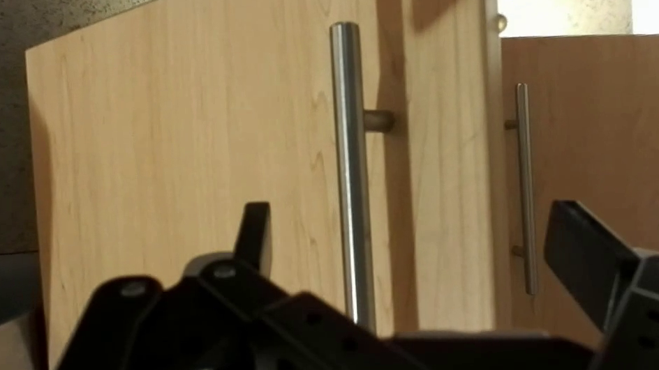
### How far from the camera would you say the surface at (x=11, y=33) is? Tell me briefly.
Seen from the camera, the surface at (x=11, y=33) lies at a depth of 70.0 cm.

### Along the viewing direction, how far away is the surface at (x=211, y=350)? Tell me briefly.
Looking through the camera, the surface at (x=211, y=350) is about 11.6 cm away.

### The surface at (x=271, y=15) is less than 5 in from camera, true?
no

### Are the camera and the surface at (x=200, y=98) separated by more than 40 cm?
no

